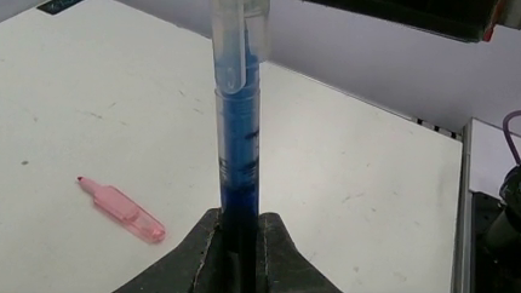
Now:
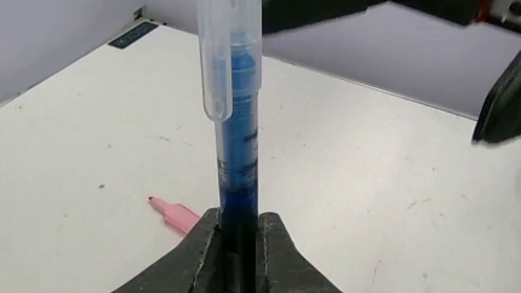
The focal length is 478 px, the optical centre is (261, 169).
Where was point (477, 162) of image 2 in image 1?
[409, 161]
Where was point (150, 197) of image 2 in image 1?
[80, 178]
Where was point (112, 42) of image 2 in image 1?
[41, 7]
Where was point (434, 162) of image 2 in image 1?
[368, 158]
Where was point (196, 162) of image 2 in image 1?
[131, 143]
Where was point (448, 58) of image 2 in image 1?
[387, 57]
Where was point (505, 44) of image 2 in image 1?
[441, 49]
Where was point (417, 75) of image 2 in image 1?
[356, 71]
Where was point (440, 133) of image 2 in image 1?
[375, 130]
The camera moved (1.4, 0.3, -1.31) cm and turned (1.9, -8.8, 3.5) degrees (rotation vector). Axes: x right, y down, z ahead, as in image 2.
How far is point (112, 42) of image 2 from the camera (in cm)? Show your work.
Match in image 1: (41, 7)
Lens distortion: small
Corrected for the turn = (41, 7) rotated by (-1.9, 8.8, -3.5) degrees = (118, 44)
Disparity in x = 118 − 112 = 6 px, too small to triangulate
Estimated depth ≈ 81.2 cm
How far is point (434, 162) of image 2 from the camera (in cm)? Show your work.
Match in image 1: (368, 158)
Lens distortion: small
Corrected for the turn = (368, 158) rotated by (-1.9, 8.8, -3.5) degrees = (448, 165)
Disparity in x = 448 − 434 = 14 px
Pixels from centre = 448 − 261 = 187 px
Depth = (focal length × move right − pixels from centre × move ahead) ÷ disparity = (478 × 1.4 − 187 × (-1.31)) ÷ 14 = (669.2 − (-244.97)) ÷ 14 = 914.17 ÷ 14 = 65.3 cm
